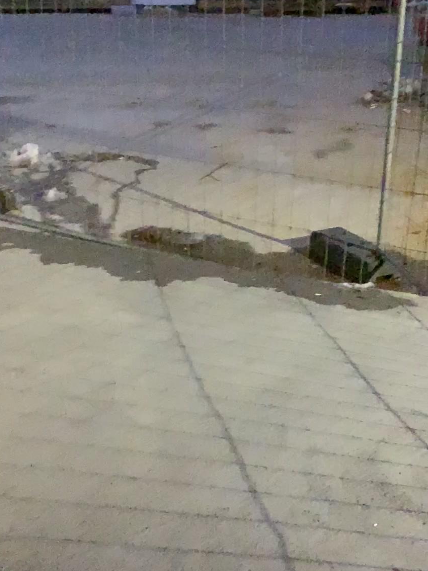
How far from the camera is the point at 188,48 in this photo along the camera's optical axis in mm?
4210

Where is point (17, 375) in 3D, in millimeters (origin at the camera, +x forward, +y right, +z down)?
(3232, -786, 361)

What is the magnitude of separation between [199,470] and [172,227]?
2.37 metres

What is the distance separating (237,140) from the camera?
428cm

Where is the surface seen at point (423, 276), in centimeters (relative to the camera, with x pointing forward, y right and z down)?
(410, 108, -4)

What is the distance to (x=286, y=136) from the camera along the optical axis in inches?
163

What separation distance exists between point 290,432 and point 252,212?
1855mm

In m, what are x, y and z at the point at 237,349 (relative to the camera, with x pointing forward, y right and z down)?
(3.42, 0.10, 0.27)

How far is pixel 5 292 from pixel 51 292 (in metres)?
0.24

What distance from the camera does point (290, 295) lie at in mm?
4014

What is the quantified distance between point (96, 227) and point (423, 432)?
2814 millimetres

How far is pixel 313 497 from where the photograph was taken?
93.9 inches

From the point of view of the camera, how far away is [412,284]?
4.11 m

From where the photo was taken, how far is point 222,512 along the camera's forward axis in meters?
2.32

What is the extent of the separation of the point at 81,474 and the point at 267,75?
2.34 meters

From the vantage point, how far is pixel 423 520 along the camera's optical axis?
226 cm

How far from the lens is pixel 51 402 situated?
3.01 m
